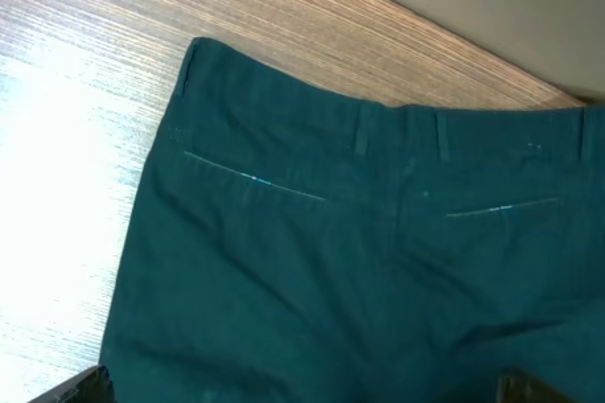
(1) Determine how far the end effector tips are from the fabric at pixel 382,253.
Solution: Distance from the claw tips to the fabric is estimated at 310mm.
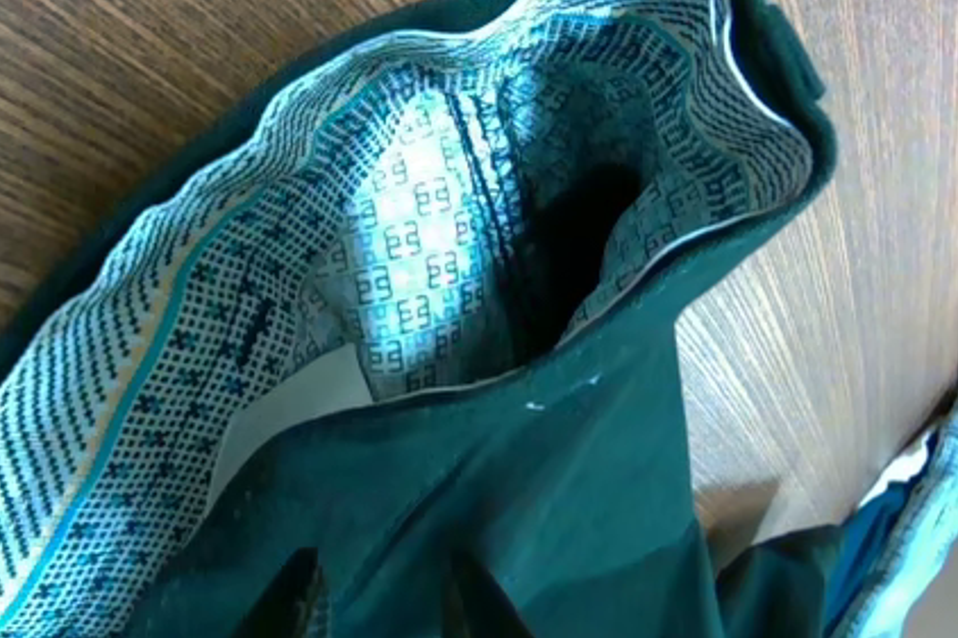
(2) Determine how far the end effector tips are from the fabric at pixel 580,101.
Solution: Distance from the claw tips to the fabric at pixel 580,101 is estimated at 77mm.
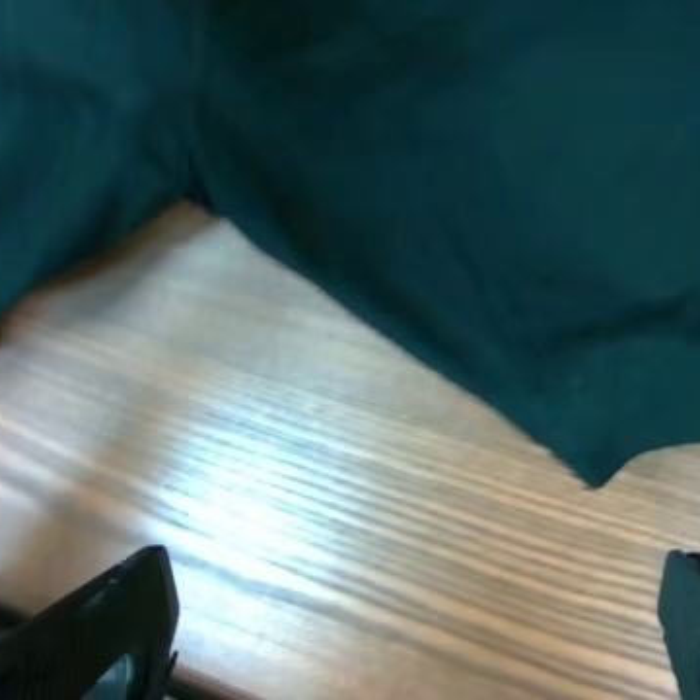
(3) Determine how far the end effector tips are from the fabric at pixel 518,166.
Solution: Distance from the claw tips to the fabric at pixel 518,166 is estimated at 256mm.
